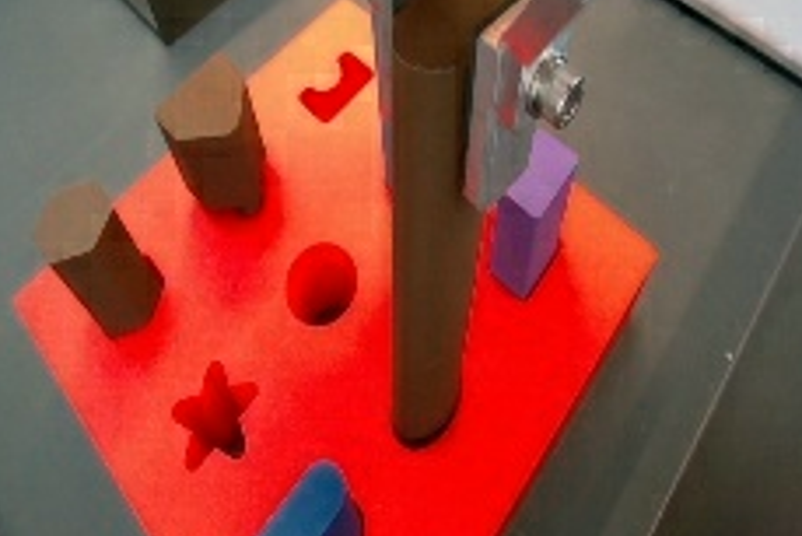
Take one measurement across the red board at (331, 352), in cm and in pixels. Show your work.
Real span ≈ 22.7 cm
Opposite edges: (152, 173), (503, 524)
Span in pixels = √((503 - 152)² + (524 - 173)²) = 496 px
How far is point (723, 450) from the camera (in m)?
0.26
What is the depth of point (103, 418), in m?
0.24
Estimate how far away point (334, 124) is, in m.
0.31
